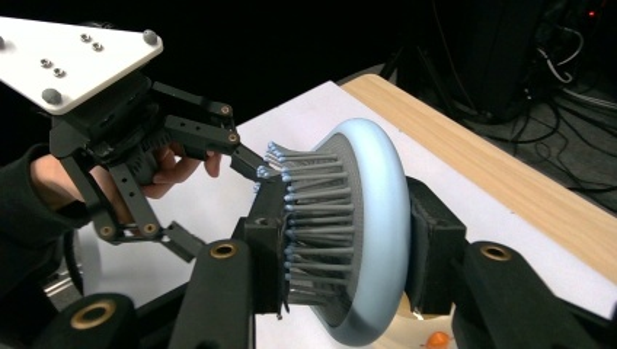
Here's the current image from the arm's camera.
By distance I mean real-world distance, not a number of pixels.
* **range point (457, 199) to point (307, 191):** 36.8 centimeters
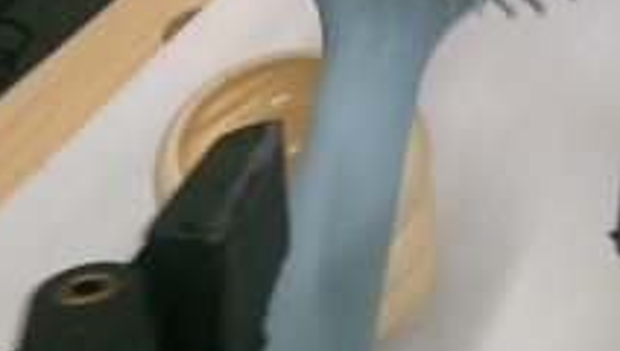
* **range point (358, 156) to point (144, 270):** 7.2 centimeters
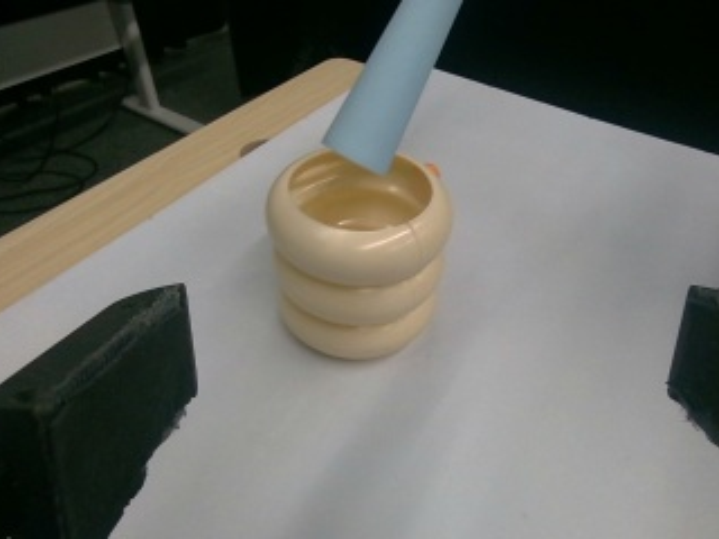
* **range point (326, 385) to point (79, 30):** 172.5 centimeters
